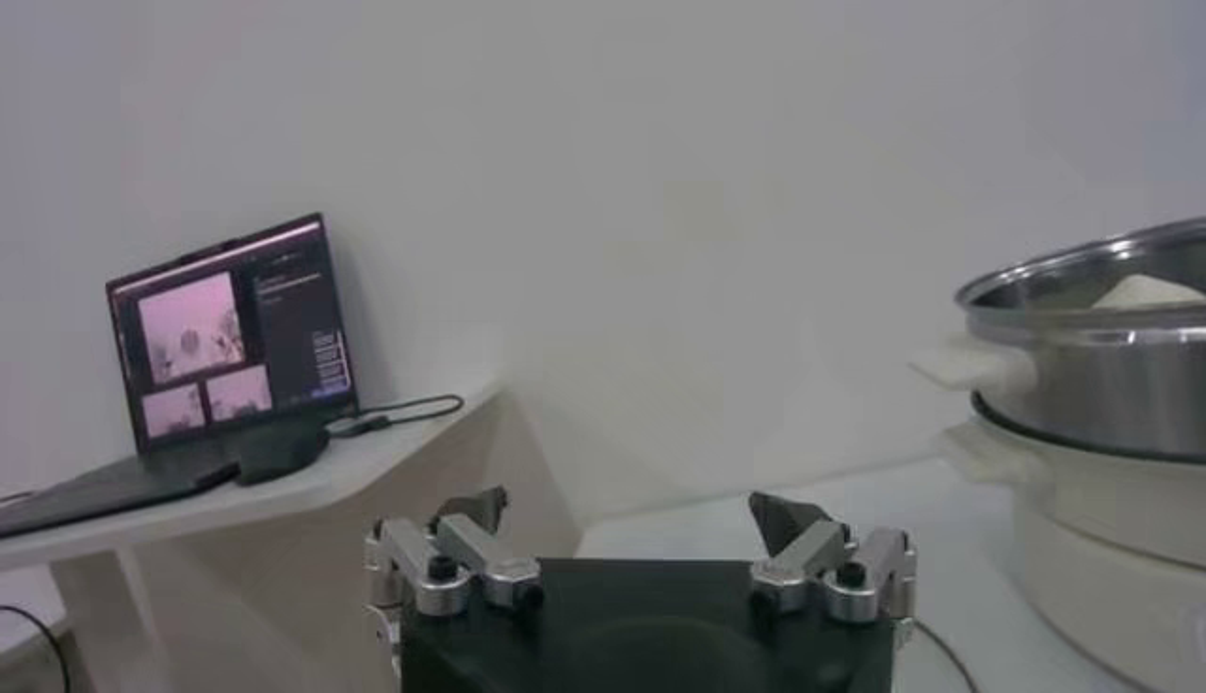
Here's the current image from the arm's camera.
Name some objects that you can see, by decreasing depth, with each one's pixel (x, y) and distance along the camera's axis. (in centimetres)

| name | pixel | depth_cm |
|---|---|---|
| black laptop | [223, 345] | 83.4 |
| black cable | [368, 419] | 65.2 |
| white electric steamer pot | [1082, 368] | 30.9 |

